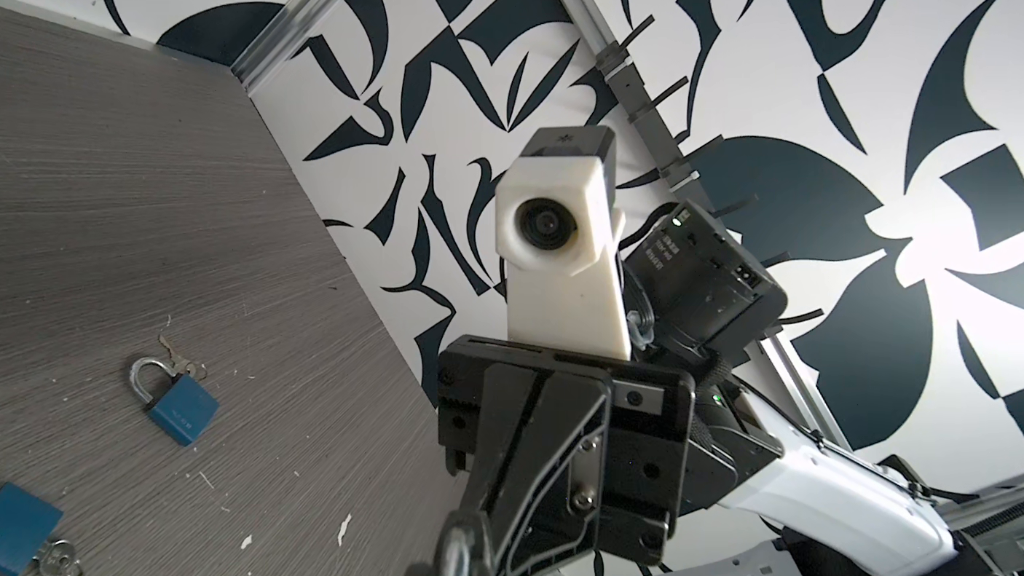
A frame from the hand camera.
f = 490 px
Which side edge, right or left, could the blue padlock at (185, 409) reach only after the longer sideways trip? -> Right
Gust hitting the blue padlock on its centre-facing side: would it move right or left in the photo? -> Left
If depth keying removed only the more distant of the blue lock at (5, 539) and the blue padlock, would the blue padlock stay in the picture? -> No
